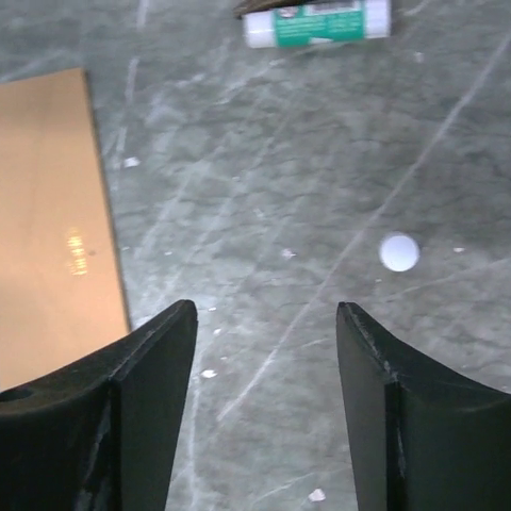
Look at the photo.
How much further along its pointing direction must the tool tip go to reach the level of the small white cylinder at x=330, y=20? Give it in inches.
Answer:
Close to 6.4in.
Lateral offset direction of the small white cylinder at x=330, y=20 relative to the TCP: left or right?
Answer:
Right for the small white cylinder at x=330, y=20.
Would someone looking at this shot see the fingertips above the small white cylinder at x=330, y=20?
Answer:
No.
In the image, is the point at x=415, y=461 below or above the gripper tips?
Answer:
The point at x=415, y=461 appears below the gripper tips in the image.
